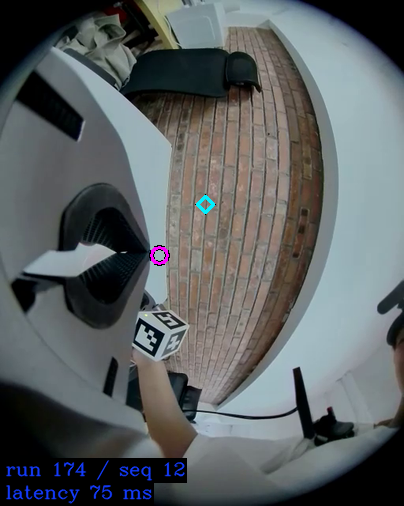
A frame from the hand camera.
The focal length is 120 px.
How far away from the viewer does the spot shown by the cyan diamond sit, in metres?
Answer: 0.503
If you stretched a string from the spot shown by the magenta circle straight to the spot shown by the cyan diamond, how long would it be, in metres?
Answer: 0.317
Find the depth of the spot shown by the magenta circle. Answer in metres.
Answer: 0.550
